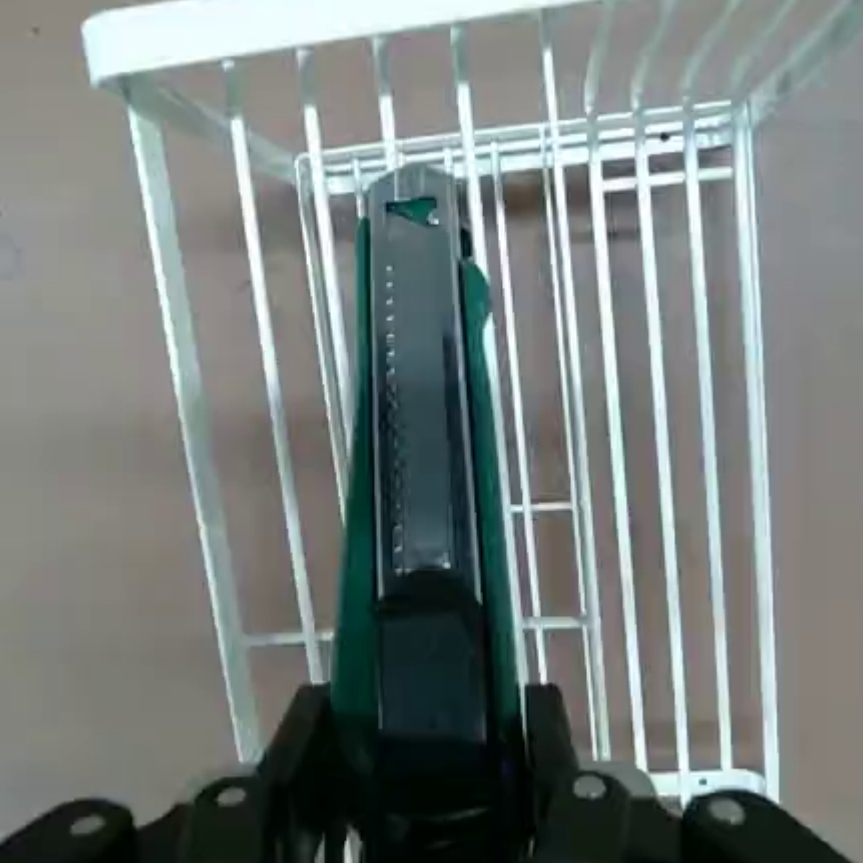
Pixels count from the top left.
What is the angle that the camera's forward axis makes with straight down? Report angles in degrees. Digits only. 11
